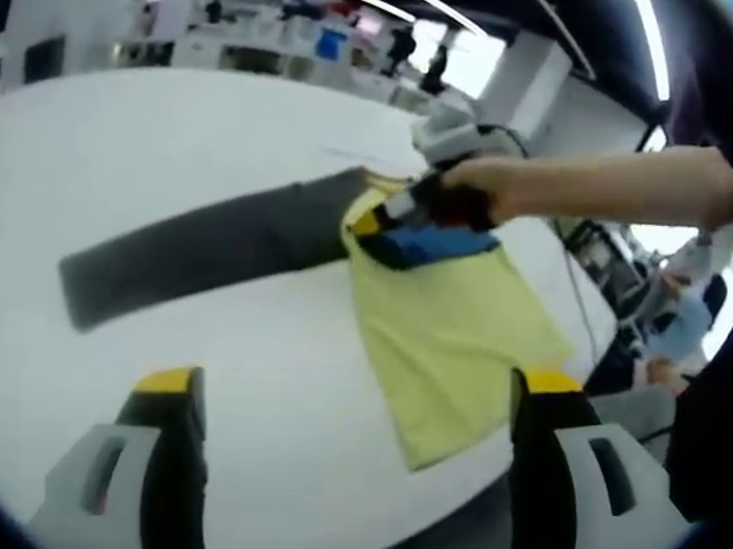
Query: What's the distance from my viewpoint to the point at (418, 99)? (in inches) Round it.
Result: The point at (418, 99) sits about 98 in away.
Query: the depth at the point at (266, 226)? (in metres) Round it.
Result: Depth: 0.31 m.
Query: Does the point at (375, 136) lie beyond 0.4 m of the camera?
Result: Yep.
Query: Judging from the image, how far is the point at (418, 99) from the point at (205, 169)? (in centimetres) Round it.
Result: I get 285 cm.
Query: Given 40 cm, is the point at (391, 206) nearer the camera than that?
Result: Yep.
